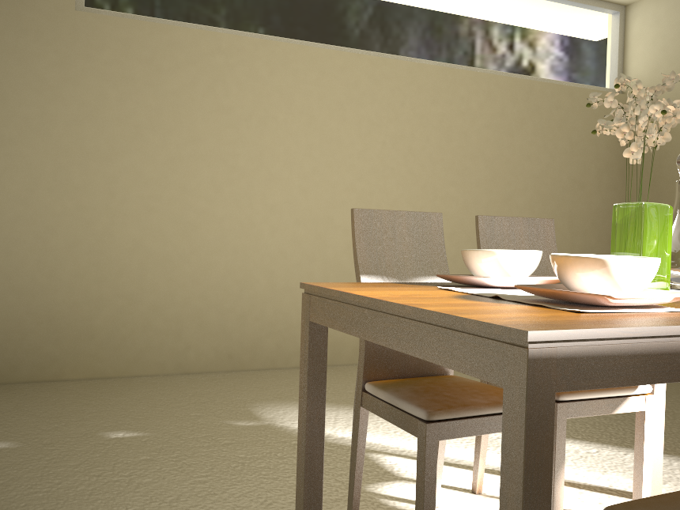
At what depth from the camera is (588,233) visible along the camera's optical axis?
5848 mm

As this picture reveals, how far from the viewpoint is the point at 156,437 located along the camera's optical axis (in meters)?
3.14

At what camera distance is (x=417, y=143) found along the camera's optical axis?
5.14 meters

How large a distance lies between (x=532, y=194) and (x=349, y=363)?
2023 mm

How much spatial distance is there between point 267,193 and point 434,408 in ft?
9.89

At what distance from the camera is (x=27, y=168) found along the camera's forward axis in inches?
161

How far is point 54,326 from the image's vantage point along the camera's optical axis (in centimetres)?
418

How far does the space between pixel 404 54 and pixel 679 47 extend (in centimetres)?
226

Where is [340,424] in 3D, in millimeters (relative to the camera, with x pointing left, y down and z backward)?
(-2, 828, -3447)

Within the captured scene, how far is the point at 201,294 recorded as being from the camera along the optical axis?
4535mm

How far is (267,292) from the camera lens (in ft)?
15.5

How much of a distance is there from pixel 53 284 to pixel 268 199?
143 cm

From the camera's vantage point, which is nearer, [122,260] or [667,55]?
[122,260]

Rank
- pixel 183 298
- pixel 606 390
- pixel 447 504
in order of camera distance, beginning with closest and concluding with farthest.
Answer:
pixel 606 390 < pixel 447 504 < pixel 183 298

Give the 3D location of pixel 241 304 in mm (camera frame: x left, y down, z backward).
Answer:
(650, 328, -4646)

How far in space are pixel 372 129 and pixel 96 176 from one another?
6.24ft

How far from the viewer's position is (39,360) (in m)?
4.16

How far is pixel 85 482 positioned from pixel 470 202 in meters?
3.60

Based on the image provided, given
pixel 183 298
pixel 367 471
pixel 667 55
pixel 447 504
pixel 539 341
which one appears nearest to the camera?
pixel 539 341

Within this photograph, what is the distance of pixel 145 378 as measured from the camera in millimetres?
4363

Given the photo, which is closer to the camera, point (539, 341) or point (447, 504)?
point (539, 341)

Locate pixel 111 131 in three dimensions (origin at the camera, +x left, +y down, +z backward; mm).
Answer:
(1386, -750, -4269)

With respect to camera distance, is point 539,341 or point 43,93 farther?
point 43,93
